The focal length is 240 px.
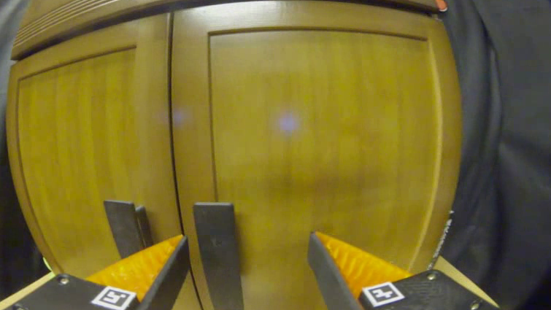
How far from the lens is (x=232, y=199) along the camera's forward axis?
0.196 metres

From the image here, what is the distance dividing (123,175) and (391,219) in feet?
0.891

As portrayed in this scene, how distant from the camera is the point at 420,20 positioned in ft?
0.573

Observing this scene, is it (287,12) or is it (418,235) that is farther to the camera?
(418,235)

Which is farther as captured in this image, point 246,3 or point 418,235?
point 418,235

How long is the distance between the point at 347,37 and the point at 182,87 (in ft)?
0.497

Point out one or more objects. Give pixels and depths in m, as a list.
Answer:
- shoe cabinet [289,114]: 0.185 m

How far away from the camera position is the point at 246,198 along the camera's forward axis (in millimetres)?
196

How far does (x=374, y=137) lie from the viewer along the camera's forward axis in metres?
0.192

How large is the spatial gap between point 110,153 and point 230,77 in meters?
0.145

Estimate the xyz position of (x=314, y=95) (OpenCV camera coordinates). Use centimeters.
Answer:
(3.2, -5.4, 18.3)

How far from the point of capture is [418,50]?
0.180 m

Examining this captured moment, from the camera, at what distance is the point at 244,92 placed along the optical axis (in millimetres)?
180

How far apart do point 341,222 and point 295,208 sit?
1.94 inches

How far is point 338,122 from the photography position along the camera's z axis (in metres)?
0.188

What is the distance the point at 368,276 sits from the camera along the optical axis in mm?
95

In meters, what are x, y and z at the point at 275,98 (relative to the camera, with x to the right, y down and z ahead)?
(0.001, -0.051, 0.182)
